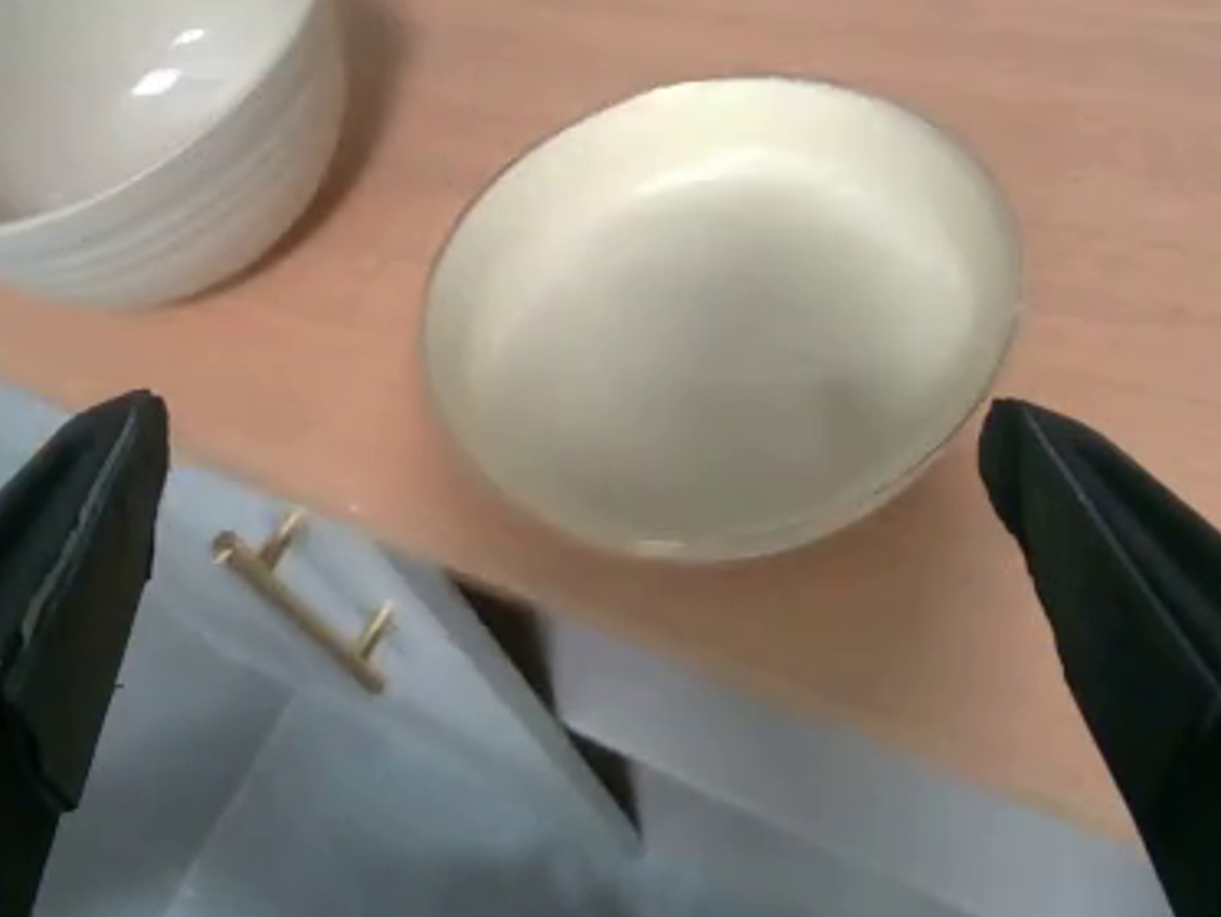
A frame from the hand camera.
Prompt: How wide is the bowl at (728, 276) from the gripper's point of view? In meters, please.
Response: 0.152 meters

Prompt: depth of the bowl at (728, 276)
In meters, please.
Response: 0.310 meters

